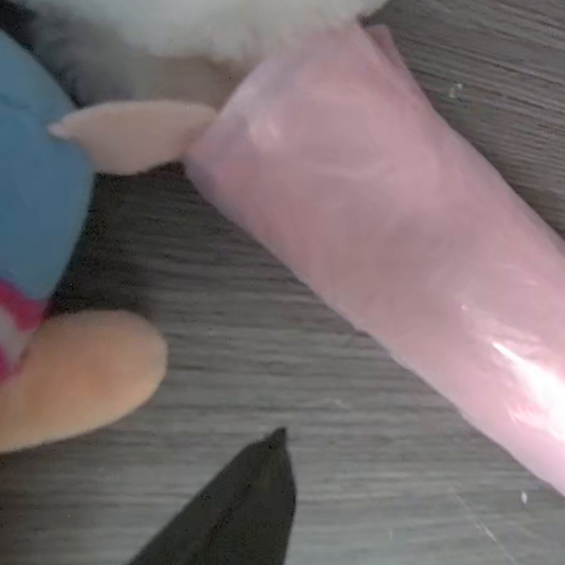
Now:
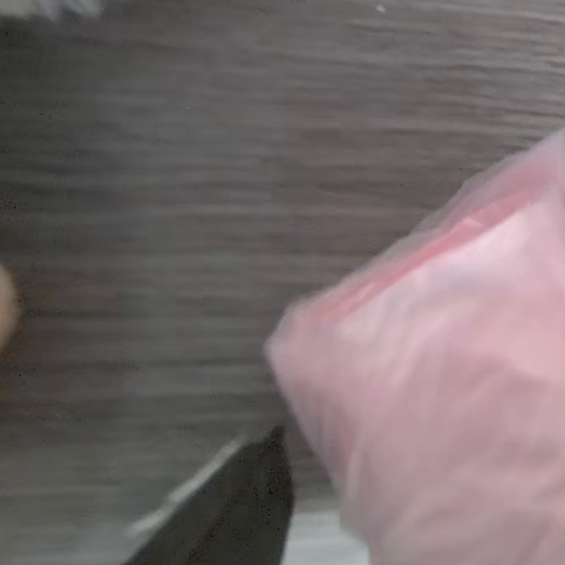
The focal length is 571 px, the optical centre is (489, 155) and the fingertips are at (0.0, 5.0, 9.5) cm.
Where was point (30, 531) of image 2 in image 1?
[122, 530]
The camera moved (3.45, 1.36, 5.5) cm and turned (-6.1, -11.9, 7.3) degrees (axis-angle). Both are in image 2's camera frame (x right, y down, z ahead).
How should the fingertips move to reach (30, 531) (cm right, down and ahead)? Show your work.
Same point in image 1: (122, 530)
Lens distortion: small
Without the rotation = (122, 530) rotated by (6.1, 11.9, -7.3) degrees = (325, 449)
Disparity in x = 325 - 30 = 295 px
Pixels from centre = 325 - 489 = -164 px
Depth = (focal length * move right - pixels from centre * move ahead) / disparity = (571 * 3.45 - (-164) * 5.5) / 295 = (1969.95 - (-902)) / 295 = 2871.95 / 295 = 9.7 cm
Right of the camera ~ -7.9 cm
Down from the camera ~ 6.0 cm
Offset = (right, down, depth) - fingertips = (-7.9, 6.0, 9.7) - (0.0, 5.0, 9.5) = (-7.9, 1.0, 0.2) cm
Between the fingers? no
